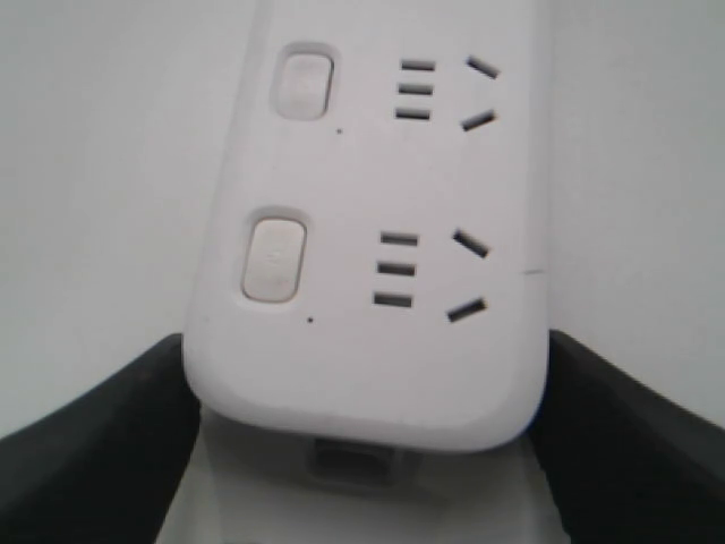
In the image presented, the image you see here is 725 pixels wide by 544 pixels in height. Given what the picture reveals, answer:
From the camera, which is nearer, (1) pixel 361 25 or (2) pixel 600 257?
(1) pixel 361 25

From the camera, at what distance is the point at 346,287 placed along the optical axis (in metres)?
0.095

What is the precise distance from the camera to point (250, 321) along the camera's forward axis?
94mm

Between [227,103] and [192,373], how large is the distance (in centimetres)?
8.9

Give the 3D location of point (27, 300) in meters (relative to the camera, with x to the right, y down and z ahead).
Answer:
(-0.084, 0.014, 0.142)

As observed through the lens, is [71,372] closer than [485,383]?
No

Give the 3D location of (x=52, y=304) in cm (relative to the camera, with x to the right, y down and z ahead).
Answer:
(-7.7, 1.4, 14.1)

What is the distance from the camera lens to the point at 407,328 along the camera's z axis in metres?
0.092

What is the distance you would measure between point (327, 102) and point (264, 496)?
0.086 metres

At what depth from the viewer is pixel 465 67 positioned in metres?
0.109

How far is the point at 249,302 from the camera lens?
0.095 m

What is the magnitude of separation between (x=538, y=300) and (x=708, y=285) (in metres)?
0.068

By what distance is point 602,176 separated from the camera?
0.482 feet

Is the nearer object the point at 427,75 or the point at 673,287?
the point at 427,75

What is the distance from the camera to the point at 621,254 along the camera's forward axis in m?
0.140

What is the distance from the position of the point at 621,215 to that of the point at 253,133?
9.5 centimetres

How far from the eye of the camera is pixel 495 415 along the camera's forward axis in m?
0.088

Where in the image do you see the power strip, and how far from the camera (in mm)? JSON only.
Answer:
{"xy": [374, 227], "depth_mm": 98}
